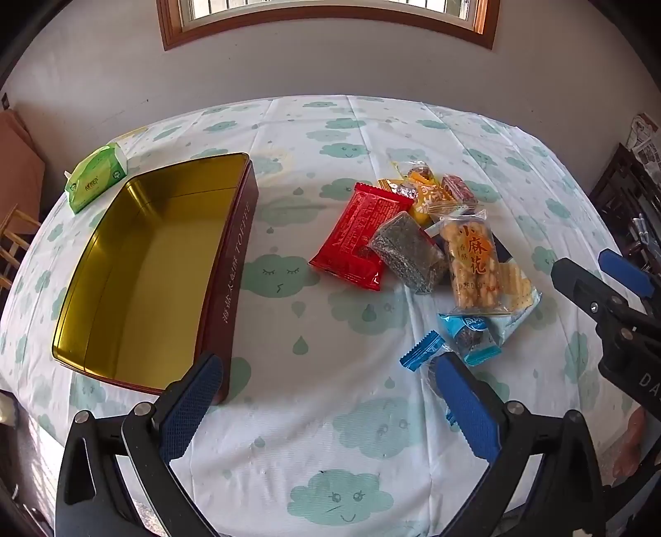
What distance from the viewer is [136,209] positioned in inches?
9.98

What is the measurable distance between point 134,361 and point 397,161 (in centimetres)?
37.9

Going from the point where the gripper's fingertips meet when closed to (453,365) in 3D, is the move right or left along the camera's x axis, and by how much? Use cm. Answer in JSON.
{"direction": "right", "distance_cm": 5.1}

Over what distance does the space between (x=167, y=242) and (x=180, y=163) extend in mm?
92

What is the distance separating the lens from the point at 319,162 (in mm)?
303

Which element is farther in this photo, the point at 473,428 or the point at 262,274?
the point at 262,274

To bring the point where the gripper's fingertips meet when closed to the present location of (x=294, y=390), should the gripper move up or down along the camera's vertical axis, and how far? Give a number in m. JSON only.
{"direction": "down", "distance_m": 0.042}

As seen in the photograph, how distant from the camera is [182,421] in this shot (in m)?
0.066

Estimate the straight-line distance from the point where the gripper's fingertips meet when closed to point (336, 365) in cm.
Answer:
5.1

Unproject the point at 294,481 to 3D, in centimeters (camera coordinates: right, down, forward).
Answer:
(-2.3, 13.3, 12.9)

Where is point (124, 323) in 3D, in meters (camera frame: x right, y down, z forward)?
(-0.198, 0.041, 0.185)

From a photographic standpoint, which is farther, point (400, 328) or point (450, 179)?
point (450, 179)

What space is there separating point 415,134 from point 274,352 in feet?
1.306

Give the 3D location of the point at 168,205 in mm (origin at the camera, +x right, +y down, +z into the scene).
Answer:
(-203, -95, 267)

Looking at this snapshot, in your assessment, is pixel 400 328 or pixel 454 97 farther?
pixel 454 97

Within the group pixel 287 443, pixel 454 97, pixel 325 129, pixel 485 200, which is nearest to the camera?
pixel 287 443

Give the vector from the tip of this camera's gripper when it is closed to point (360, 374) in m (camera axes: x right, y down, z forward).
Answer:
(0.022, 0.032, 0.040)

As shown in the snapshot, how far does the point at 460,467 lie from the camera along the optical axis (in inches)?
5.07

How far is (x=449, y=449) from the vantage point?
138 millimetres

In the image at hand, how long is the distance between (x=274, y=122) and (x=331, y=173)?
20.3 centimetres

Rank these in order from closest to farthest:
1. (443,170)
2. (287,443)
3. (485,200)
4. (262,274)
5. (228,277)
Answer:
(287,443) → (228,277) → (262,274) → (485,200) → (443,170)

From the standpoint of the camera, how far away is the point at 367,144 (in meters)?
0.333

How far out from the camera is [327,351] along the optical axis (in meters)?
0.180

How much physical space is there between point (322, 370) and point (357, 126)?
38.2 cm

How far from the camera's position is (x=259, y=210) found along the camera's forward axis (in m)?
0.256

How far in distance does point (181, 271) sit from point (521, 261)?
0.358m

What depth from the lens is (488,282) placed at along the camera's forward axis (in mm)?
164
